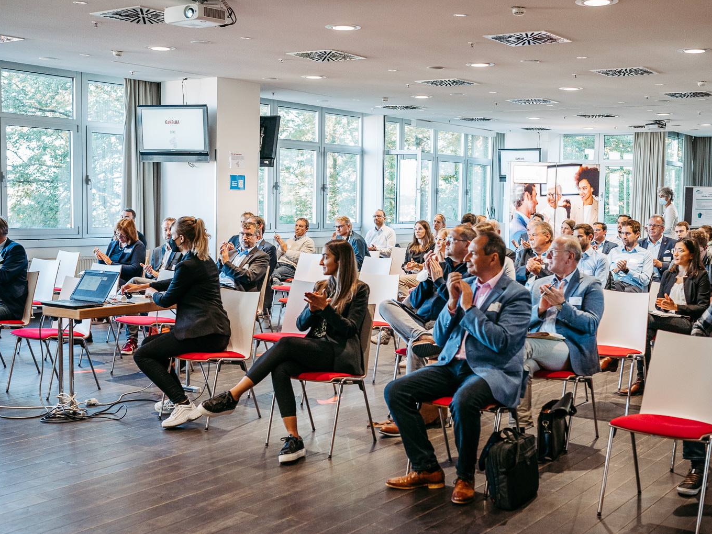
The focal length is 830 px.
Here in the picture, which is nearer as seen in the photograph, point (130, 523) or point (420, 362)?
point (130, 523)

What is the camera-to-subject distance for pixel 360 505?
4145 millimetres

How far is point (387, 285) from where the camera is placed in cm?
721

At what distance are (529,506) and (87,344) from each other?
5.90 m

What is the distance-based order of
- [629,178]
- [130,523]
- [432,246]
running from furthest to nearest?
[629,178], [432,246], [130,523]

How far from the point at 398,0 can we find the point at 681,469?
13.2 feet

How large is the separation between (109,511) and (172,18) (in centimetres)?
422

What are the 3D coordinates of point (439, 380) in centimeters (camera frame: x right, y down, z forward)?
(44, 60, 439)

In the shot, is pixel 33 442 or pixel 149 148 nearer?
pixel 33 442

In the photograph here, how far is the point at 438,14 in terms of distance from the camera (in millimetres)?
7043

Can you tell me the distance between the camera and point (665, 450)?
525 centimetres

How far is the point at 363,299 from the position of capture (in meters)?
5.09

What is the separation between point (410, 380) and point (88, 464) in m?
1.94

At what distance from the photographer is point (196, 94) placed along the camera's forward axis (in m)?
11.5

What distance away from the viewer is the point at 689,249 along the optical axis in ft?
21.9

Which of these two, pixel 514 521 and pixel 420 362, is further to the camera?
pixel 420 362

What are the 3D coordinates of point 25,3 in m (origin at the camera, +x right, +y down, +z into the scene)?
(-2.74, -2.18, 6.96)

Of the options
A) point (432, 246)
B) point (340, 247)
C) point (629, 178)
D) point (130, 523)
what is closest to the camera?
point (130, 523)

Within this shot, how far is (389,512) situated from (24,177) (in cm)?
849

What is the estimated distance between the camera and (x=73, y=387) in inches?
241

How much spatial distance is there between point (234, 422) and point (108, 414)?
93 centimetres

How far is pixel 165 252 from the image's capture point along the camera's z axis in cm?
881

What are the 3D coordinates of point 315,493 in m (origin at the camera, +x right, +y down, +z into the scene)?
(-0.21, 1.19, 4.31)
